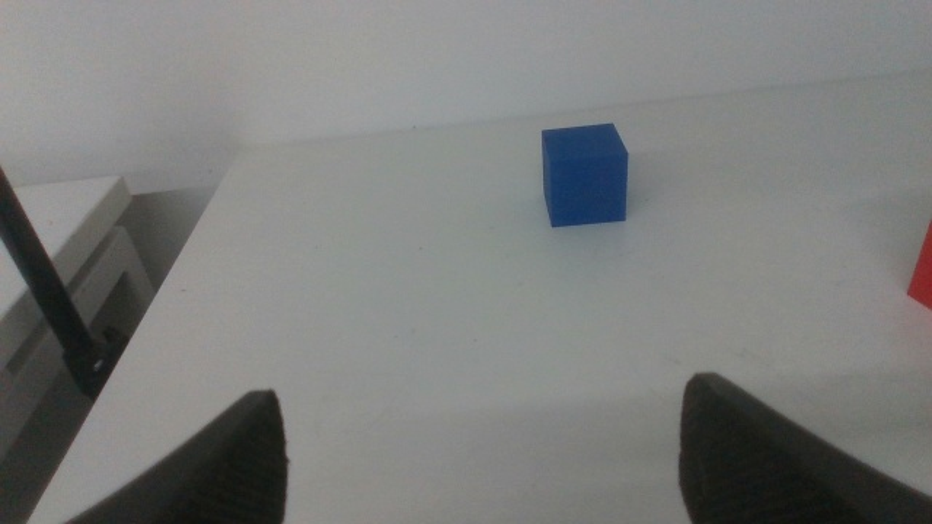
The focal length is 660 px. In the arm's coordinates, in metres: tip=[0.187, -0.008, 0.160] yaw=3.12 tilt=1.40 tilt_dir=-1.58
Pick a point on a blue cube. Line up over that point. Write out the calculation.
Blue cube: at (584, 150)
Spot straight below the gripper: below the image
Offset right in the image ≈ 0.068 m
Offset up in the image ≈ 0.314 m
Image right, in the arm's axes = (cos(yaw), sin(yaw)) = (cos(3.12), sin(3.12)) = (-1.000, 0.022)
Image up, in the arm's axes = (-sin(yaw), cos(yaw)) = (-0.022, -1.000)
Move = offset right × image right + offset up × image up = 0.068 × (-1.000, 0.022) + 0.314 × (-0.022, -1.000) = (-0.075, -0.313) m
New position = tip + move = (0.187, -0.008) + (-0.075, -0.313) = (0.112, -0.321) m
Length of the move = √((-0.075)² + (-0.313)²) = 0.322 m
Already lined up (within 0.02 m)? 0.322 ≥ 0.02, so no
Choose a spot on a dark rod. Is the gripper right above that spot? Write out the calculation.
Dark rod: at (24, 246)
Spot straight below the gripper: below the image
Offset right in the image ≈ -0.310 m
Offset up in the image ≈ 0.304 m
Image right, in the arm's axes = (cos(yaw), sin(yaw)) = (cos(3.12), sin(3.12)) = (-1.000, 0.022)
Image up, in the arm's axes = (-sin(yaw), cos(yaw)) = (-0.022, -1.000)
Move = offset right × image right + offset up × image up = -0.310 × (-1.000, 0.022) + 0.304 × (-0.022, -1.000) = (0.303, -0.311) m
New position = tip + move = (0.187, -0.008) + (0.303, -0.311) = (0.490, -0.319) m
Length of the move = √(0.303² + (-0.311)²) = 0.434 m
Lined up (within 0.02 m)? 0.434 ≥ 0.02, so no
